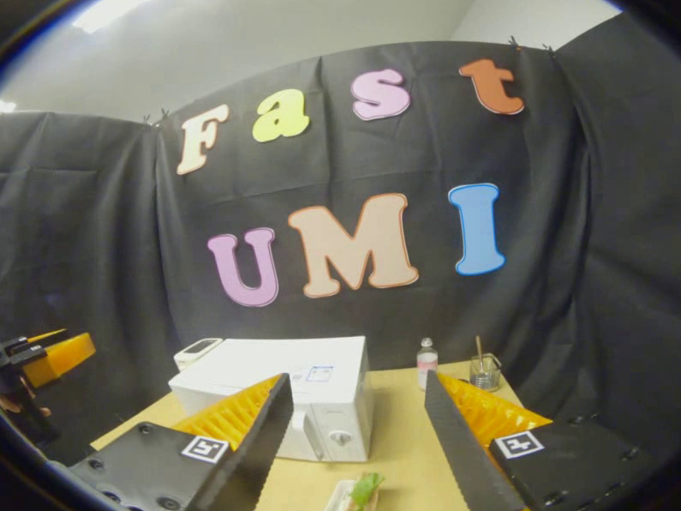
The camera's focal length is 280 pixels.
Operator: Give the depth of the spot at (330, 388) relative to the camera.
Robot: About 0.445 meters.
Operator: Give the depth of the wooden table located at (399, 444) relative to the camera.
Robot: About 0.483 meters.
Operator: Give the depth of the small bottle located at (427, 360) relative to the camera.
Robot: About 0.696 meters.
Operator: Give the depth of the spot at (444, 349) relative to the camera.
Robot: About 0.815 meters.
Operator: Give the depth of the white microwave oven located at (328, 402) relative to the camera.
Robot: About 0.405 meters.
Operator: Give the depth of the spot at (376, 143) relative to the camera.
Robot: About 0.775 meters.
